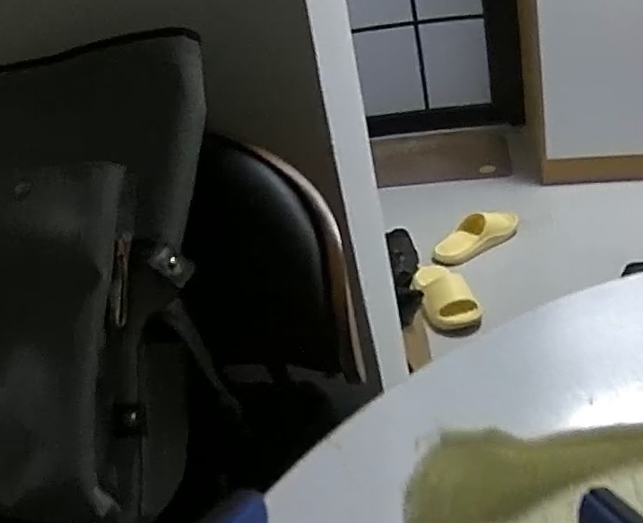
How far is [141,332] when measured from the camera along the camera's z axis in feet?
1.552

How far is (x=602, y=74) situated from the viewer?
5.571ft

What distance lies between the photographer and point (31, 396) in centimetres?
44.8

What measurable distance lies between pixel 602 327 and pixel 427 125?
2.234 meters

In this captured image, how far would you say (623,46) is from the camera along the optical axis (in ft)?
5.370

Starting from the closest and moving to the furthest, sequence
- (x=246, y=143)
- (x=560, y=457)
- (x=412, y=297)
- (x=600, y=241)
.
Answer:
1. (x=560, y=457)
2. (x=246, y=143)
3. (x=412, y=297)
4. (x=600, y=241)

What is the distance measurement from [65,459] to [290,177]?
0.966 ft

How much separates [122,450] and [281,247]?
203 millimetres

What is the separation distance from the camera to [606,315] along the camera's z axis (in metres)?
0.275

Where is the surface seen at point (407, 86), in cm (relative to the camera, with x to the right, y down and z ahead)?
(30.1, -64.8, 237.2)

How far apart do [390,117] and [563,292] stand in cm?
119.9

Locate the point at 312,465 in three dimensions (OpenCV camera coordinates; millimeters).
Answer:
(-4, 74, 236)

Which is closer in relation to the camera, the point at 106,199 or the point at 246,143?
the point at 106,199

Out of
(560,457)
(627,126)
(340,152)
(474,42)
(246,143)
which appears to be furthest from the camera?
(474,42)

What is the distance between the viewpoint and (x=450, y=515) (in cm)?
19.4

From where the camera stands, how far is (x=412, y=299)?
1.165 m

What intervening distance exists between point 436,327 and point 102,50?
1.053 metres

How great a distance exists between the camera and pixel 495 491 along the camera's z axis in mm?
197

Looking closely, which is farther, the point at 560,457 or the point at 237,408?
the point at 237,408

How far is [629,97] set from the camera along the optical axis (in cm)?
171.5

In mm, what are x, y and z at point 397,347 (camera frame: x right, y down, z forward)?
(112, 126, 964)

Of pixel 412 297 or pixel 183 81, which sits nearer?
pixel 183 81

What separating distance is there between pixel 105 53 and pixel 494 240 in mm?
1313
